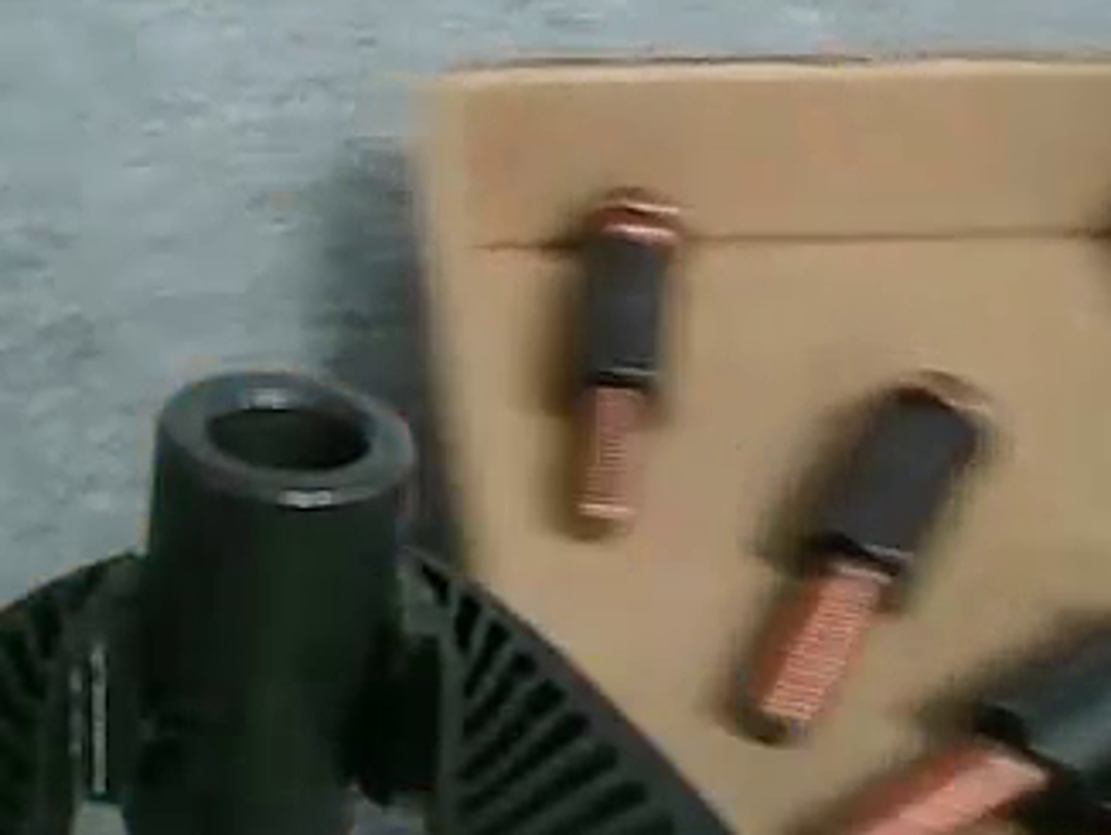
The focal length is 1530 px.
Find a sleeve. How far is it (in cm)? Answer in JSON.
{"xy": [274, 587], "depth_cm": 11.0}
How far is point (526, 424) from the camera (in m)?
0.27
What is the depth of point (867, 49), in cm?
35.2
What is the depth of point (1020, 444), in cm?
26.2
